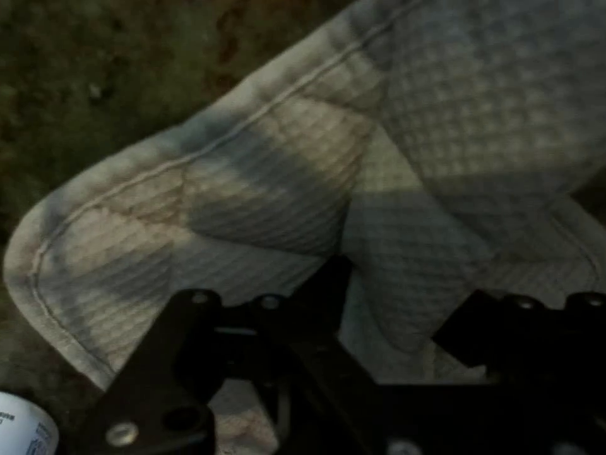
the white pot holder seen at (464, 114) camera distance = 4.1 in
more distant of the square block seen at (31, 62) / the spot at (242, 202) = Not in frame
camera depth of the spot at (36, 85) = 4.9 in
